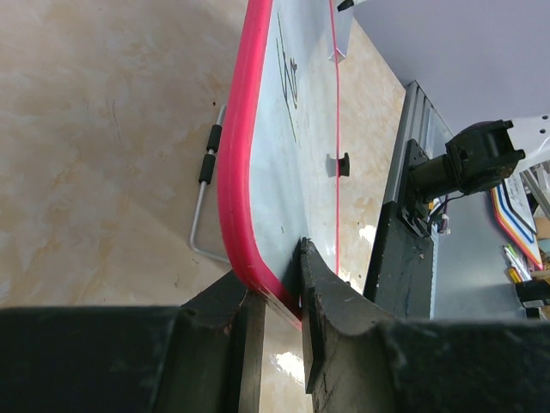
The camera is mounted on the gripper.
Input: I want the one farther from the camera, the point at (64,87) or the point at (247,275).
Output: The point at (64,87)
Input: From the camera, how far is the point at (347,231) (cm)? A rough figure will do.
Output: 40 cm
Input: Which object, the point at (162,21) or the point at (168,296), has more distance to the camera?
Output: The point at (162,21)
